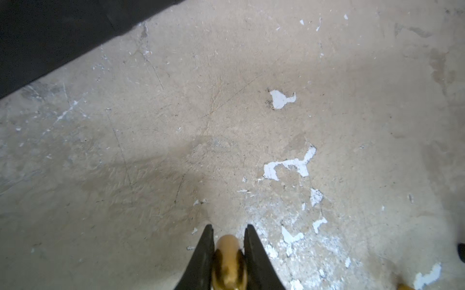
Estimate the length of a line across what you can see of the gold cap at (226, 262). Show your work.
Actual size ≈ 1.4 cm
Edge pixels: (213, 262), (244, 262)
Size in pixels = 244 − 213 = 31 px
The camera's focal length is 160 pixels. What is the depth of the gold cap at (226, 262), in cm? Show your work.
Distance = focal length × actual size ÷ size in pixels = 160 × 1.4 ÷ 31 = 7.2 cm
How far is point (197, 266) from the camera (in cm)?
6.5
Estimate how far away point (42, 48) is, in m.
0.125
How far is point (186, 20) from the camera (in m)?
0.180
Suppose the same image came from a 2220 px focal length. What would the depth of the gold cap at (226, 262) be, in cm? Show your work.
Distance = focal length × actual size ÷ size in pixels = 2220 × 1.4 ÷ 31 = 100.3 cm
